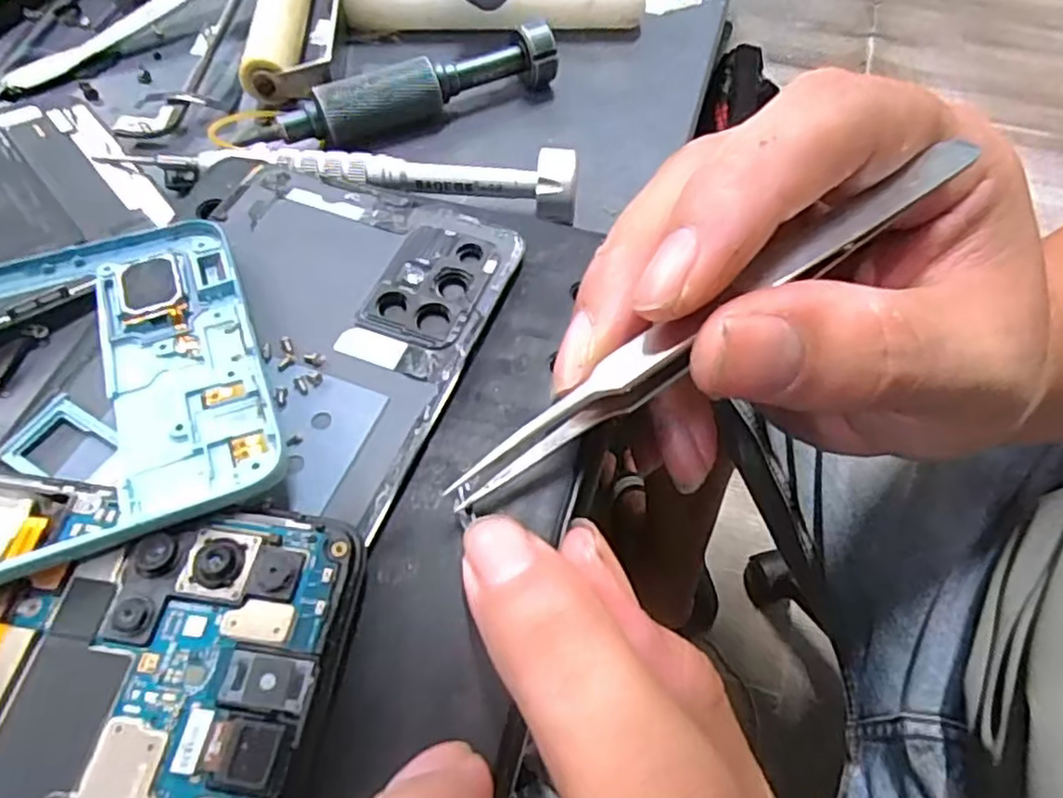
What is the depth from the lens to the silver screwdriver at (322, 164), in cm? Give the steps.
Edges: (91, 158), (575, 222)
Real size parallel to the image plane ≈ 12.6 cm
Size in pixels = √((575 - 91)² + (222 - 158)²) = 488 px
Focal length ≈ 670 px
Distance = focal length · real size / size in pixels = 670 · 12.6 / 488 = 17.3 cm
